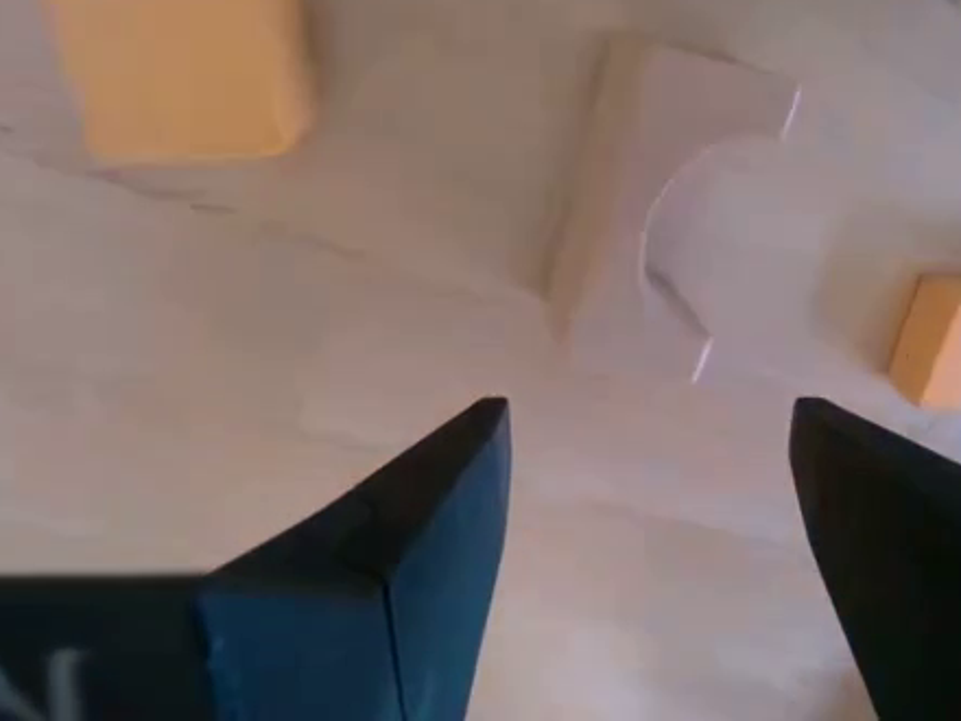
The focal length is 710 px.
<question>Would the jaws have to travel up or down in the wrist-cam image to be aimed directly at the pale wood arch block at x=627, y=202? Answer in JSON.</question>
<answer>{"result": "up"}</answer>
